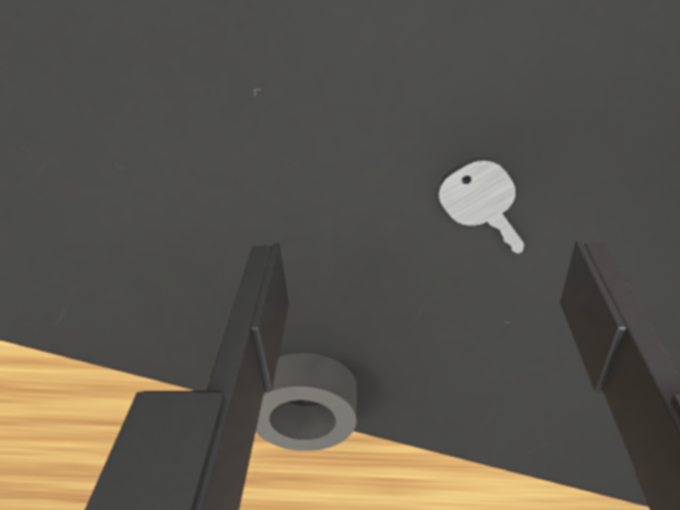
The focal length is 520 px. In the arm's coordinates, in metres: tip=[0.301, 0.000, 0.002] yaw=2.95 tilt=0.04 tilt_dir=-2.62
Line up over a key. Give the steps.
Key: at (480, 196)
Where the gripper would land: (405, 145)
Offset right in the image ~ 0.029 m
Offset up in the image ~ -0.021 m
Image right, in the arm's axes = (cos(yaw), sin(yaw)) = (cos(2.95), sin(2.95)) = (-0.982, 0.190)
Image up, in the arm's axes = (-sin(yaw), cos(yaw)) = (-0.190, -0.982)
Move = offset right * image right + offset up * image up = 0.029 * (-0.982, 0.190) + (-0.021) * (-0.190, -0.982) = (-0.024, 0.026) m
Goal = tip + move = (0.301, 0.000) + (-0.024, 0.026) = (0.277, 0.026) m
Distance to move = sqrt((-0.024)**2 + 0.026**2) = 0.035 m
Lined up to begin with (within 0.02 m)? 0.035 >= 0.02, so no
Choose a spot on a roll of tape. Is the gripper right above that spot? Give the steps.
Roll of tape: at (309, 419)
Where the gripper would land: (405, 145)
Offset right in the image ~ -0.048 m
Offset up in the image ~ -0.152 m
Image right, in the arm's axes = (cos(yaw), sin(yaw)) = (cos(2.95), sin(2.95)) = (-0.982, 0.190)
Image up, in the arm's axes = (-sin(yaw), cos(yaw)) = (-0.190, -0.982)
Move = offset right * image right + offset up * image up = -0.048 * (-0.982, 0.190) + (-0.152) * (-0.190, -0.982) = (0.076, 0.140) m
Goal = tip + move = (0.301, 0.000) + (0.076, 0.140) = (0.377, 0.140) m
Distance to move = sqrt(0.076**2 + 0.140**2) = 0.159 m
Lined up (within 0.02 m)? 0.159 >= 0.02, so no
